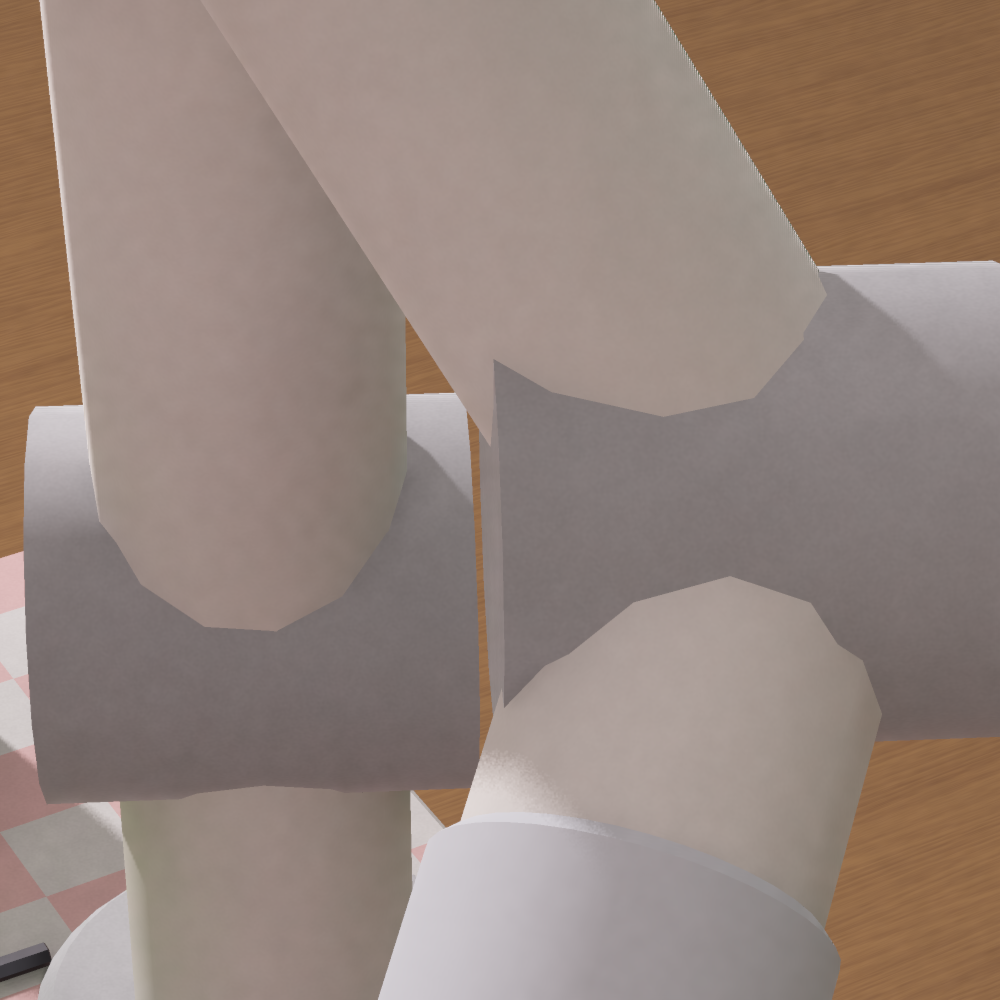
<question>does pixel x=417, y=820 exceed 70cm in distance from the camera</question>
<answer>yes</answer>
<question>If you measured from the camera, how much farther would pixel x=876, y=930 be than pixel x=419, y=279, in cm?</question>
<answer>160.0</answer>
<question>How far back from the lens is pixel x=145, y=723, in cm?</question>
<answer>71.7</answer>
<question>Work out how far pixel x=19, y=466 is from the camera's viewpoint. I need it in cm.</question>
<answer>259.7</answer>
<question>Estimate the camera's range to pixel x=549, y=181. I need it in cm.</question>
<answer>57.4</answer>
